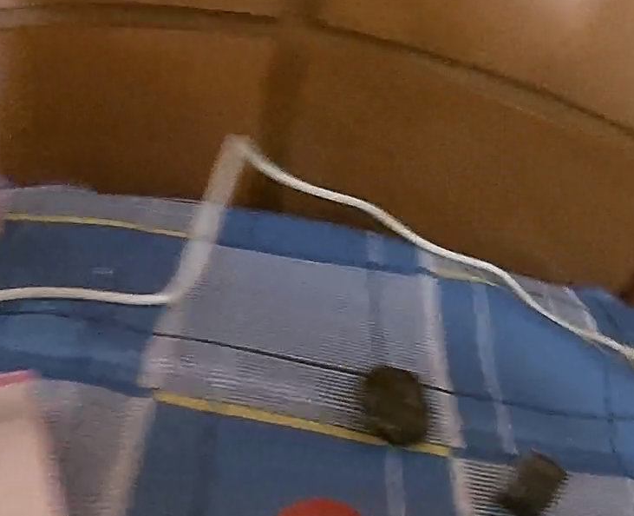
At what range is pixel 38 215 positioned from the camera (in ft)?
1.246

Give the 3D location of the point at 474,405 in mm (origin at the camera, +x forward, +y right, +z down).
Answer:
(315, 100, 89)

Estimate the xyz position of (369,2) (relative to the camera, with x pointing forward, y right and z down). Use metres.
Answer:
(0.373, 0.038, -0.198)

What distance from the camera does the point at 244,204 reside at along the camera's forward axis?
460mm

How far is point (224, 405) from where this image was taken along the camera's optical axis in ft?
0.876

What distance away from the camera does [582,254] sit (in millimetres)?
484

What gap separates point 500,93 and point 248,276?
25.1cm

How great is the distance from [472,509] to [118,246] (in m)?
0.288

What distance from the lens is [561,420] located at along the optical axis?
0.323 meters

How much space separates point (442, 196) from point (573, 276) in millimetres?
167

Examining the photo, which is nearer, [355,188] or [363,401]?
[363,401]

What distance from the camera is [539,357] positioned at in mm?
354

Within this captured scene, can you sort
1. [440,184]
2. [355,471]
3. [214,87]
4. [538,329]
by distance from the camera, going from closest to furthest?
[355,471] → [538,329] → [214,87] → [440,184]

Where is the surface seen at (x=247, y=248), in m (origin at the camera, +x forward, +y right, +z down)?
(0.396, -0.051, -0.008)

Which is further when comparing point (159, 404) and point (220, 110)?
point (220, 110)

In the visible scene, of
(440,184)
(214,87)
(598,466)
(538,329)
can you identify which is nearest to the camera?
(598,466)

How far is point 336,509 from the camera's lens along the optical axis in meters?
0.119

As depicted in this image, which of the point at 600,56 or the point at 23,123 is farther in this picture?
the point at 23,123

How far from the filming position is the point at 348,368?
314mm

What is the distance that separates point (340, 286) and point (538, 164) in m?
0.214

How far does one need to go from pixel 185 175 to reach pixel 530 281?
0.320m

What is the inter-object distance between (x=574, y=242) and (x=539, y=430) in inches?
9.27

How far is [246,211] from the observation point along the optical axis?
1.417ft
